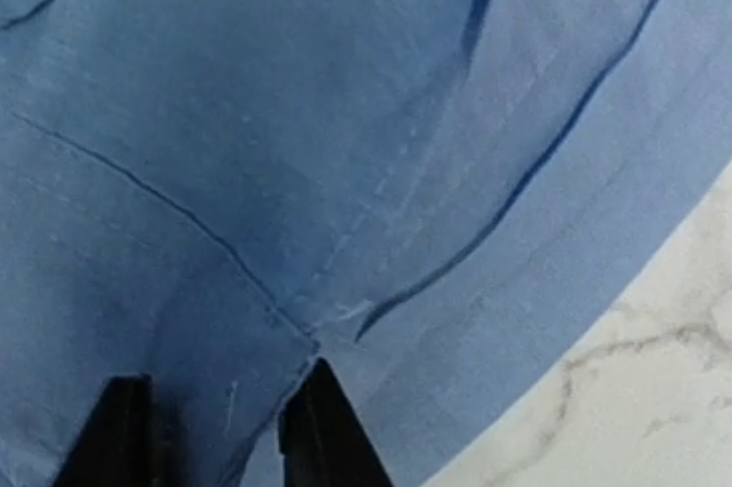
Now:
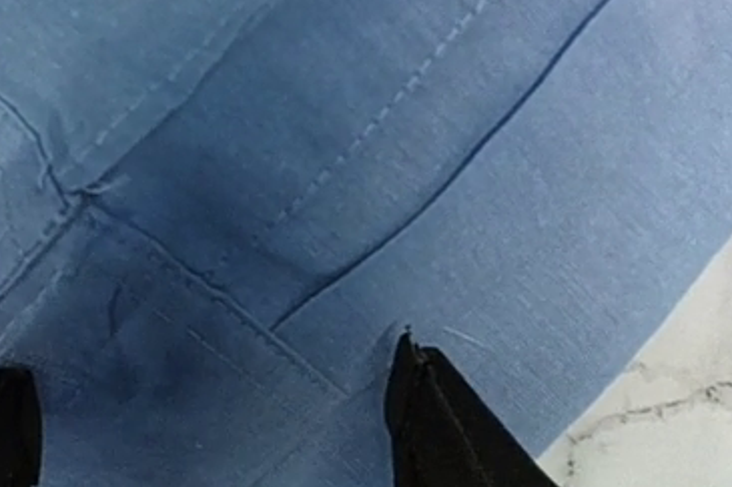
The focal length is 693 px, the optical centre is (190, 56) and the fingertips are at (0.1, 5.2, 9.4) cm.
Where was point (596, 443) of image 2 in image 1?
[588, 370]
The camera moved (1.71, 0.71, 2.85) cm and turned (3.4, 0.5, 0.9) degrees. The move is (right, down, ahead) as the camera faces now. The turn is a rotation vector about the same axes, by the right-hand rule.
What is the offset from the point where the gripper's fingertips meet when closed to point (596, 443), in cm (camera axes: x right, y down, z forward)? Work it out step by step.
Match in image 1: (588, 370)
Lens distortion: too large to triangulate
Depth ≈ 10.0 cm
Right of the camera ≈ 7.6 cm
Down from the camera ≈ 7.2 cm
Offset = (right, down, depth) - fingertips = (7.6, 7.2, 10.0) - (0.1, 5.2, 9.4) = (7.5, 2.0, 0.6) cm
Between the fingers? no
